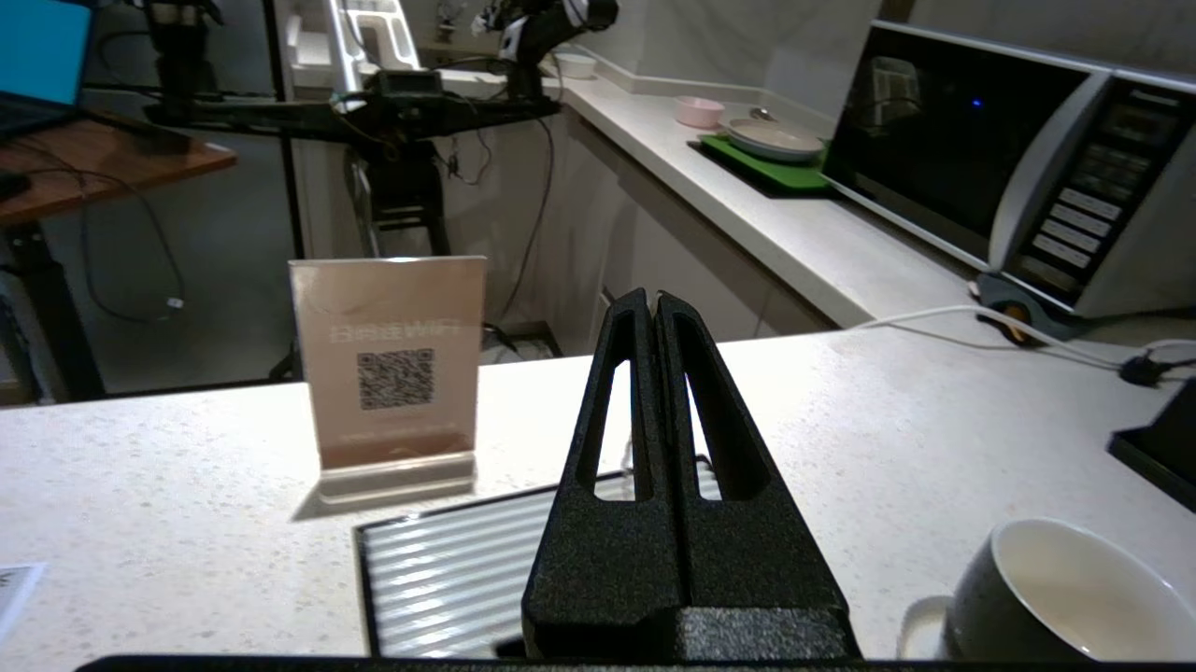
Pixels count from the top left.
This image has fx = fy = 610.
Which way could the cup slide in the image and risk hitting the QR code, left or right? left
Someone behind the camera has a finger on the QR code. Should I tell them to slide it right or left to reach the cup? right
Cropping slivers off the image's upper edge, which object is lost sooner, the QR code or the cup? the QR code
